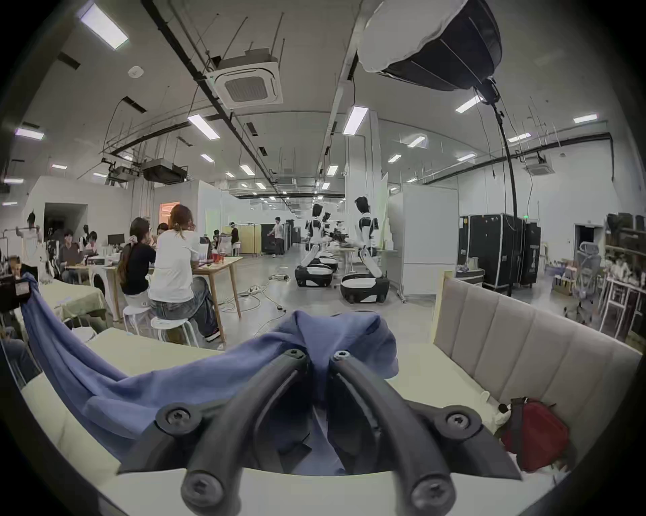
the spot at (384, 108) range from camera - 4.37 m
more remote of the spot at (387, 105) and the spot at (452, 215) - the spot at (387, 105)
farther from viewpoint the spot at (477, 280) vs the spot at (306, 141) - the spot at (306, 141)
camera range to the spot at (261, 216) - 7.36 m
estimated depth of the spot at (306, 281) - 3.48 m
